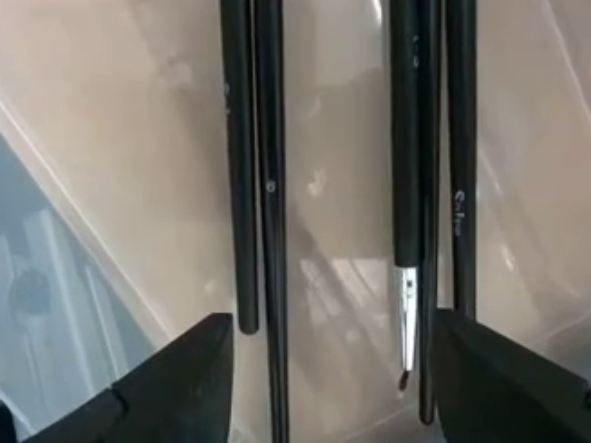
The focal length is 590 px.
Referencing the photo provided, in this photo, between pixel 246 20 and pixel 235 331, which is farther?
pixel 235 331

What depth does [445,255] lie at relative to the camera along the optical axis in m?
0.145

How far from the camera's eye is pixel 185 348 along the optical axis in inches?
3.47

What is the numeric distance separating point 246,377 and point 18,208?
0.071m

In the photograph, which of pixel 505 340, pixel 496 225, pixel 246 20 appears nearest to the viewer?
pixel 505 340

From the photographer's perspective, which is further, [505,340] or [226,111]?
[226,111]

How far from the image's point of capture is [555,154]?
0.476 ft

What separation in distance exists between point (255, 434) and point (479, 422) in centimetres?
9.1

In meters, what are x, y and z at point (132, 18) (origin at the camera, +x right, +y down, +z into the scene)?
(-0.035, -0.044, 0.128)

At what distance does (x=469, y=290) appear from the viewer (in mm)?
145

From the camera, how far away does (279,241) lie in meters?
0.141

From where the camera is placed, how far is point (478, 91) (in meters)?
0.138

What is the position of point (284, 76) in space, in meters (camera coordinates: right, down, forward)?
(-0.003, -0.032, 0.134)

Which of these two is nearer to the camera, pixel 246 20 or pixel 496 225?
pixel 246 20

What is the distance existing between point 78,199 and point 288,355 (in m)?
0.066

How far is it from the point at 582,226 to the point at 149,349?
0.381 feet

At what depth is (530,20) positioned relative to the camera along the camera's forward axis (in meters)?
0.134

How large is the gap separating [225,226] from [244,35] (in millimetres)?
44

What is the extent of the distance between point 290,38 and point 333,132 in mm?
23

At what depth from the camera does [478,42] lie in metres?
0.135

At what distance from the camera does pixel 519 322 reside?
0.159 m

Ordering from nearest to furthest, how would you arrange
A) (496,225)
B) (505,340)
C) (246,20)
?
(505,340)
(246,20)
(496,225)

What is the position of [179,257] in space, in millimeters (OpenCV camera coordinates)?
(-28, 9, 144)
